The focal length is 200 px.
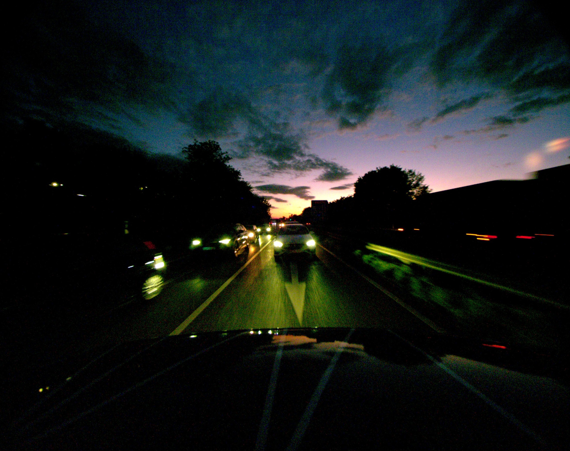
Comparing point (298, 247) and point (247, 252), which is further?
point (247, 252)

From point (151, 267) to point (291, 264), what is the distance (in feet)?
15.5

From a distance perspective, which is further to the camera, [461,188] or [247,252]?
[461,188]

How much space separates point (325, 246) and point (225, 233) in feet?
20.3

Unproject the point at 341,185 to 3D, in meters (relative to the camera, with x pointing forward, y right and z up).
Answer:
(13.96, 3.83, 2.93)

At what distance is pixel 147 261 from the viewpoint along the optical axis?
4068mm

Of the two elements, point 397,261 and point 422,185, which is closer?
point 397,261

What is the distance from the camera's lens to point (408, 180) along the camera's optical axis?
116 feet

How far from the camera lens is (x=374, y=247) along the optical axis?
6.83 m

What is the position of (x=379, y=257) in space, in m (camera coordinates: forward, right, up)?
(6.81, 3.16, -0.99)

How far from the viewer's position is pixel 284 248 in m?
8.00

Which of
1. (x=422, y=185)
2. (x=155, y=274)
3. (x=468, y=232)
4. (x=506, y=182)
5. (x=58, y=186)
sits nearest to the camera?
(x=155, y=274)

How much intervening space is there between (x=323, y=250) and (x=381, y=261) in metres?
4.99

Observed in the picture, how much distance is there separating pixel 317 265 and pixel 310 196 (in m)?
24.1

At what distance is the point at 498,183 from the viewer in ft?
36.4

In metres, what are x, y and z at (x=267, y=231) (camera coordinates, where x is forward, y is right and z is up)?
(28.96, -2.64, -0.60)

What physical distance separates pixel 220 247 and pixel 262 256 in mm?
2274

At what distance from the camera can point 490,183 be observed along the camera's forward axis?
11.5m

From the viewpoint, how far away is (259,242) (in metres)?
17.5

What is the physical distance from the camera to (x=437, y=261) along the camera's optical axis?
4246 mm

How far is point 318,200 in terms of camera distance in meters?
30.7

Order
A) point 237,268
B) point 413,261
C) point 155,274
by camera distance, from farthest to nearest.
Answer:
point 237,268
point 413,261
point 155,274

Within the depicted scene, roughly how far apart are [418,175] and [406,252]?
115ft
